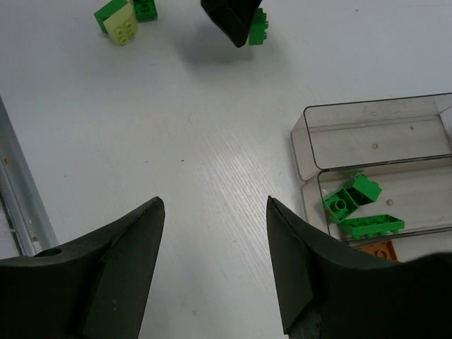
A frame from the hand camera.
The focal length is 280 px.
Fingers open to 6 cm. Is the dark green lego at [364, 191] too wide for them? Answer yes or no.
no
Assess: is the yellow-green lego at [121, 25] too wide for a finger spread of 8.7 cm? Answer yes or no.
no
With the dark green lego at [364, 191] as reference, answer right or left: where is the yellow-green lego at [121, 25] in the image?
left
